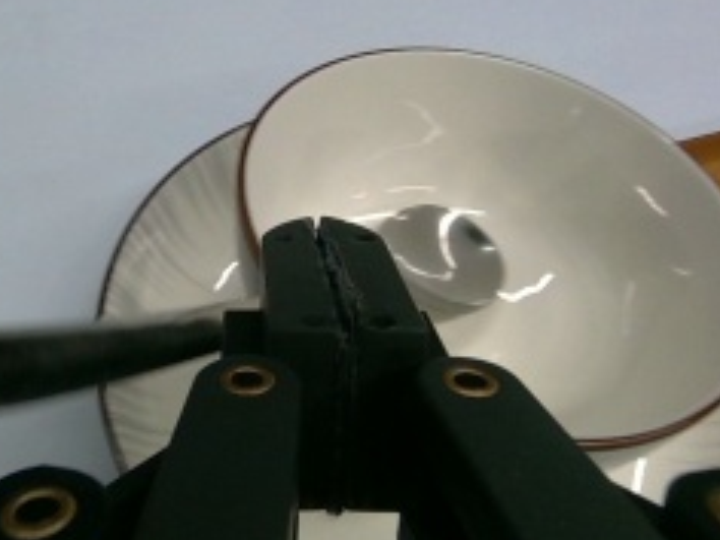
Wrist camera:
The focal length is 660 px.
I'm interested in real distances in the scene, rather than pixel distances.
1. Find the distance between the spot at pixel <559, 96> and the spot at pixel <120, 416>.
142 millimeters
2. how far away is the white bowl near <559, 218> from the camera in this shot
196 millimeters
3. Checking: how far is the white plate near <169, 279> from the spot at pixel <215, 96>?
118 millimeters
